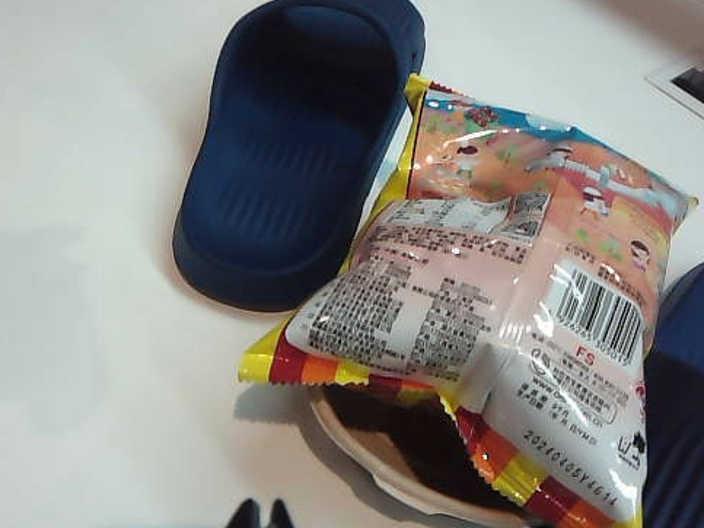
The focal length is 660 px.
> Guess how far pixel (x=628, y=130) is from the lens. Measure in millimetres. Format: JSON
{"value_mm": 458}
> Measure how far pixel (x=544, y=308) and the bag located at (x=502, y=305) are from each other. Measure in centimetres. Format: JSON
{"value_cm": 1.4}
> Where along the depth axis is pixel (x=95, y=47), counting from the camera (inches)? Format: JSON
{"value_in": 17.0}
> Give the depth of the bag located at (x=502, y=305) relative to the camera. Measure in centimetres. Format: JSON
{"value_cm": 21.5}
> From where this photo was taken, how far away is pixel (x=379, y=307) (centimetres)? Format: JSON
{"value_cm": 21.9}
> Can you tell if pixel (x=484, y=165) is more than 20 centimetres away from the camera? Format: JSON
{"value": true}
